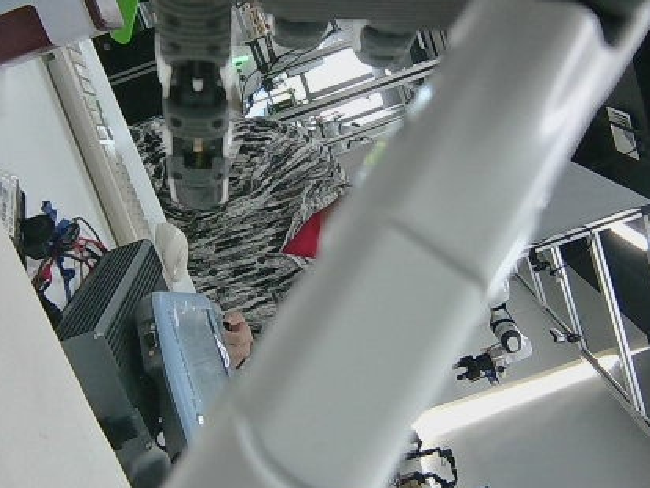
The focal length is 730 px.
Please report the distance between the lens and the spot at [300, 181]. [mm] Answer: 1464
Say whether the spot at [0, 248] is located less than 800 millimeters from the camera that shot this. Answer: yes
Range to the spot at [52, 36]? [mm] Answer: 656
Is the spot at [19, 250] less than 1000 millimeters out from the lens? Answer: yes
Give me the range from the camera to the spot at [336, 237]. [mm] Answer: 78
